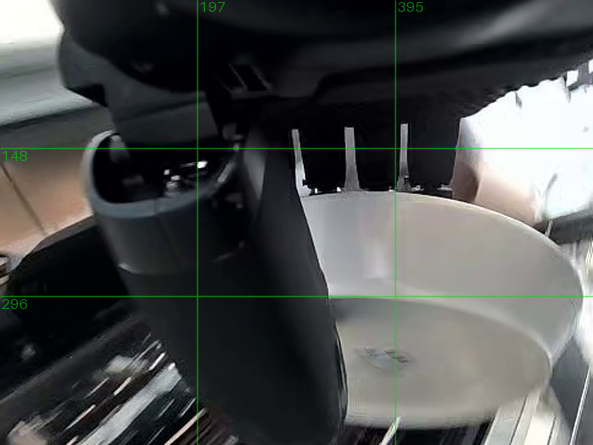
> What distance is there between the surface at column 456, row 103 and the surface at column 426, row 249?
5.8 cm.
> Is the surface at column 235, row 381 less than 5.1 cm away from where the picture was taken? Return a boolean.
False
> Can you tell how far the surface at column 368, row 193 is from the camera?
12.3 cm.
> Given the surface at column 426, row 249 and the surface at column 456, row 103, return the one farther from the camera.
The surface at column 426, row 249.
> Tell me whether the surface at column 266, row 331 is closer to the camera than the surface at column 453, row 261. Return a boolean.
True
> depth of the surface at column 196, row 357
6.9 cm.
